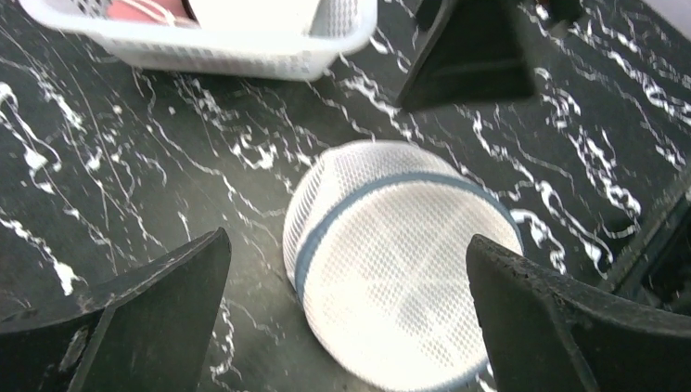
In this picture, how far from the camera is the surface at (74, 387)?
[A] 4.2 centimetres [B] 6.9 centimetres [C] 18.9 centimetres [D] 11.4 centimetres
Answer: [B] 6.9 centimetres
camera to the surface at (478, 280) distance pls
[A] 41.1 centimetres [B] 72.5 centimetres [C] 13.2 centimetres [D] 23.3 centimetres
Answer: [C] 13.2 centimetres
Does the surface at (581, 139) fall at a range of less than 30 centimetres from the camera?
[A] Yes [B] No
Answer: [B] No
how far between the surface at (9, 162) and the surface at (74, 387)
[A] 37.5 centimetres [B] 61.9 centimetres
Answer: [A] 37.5 centimetres
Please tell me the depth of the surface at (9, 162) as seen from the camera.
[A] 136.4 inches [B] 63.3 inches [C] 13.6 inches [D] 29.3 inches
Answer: [C] 13.6 inches
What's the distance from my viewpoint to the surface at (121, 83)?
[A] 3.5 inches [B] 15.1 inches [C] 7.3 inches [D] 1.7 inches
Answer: [B] 15.1 inches
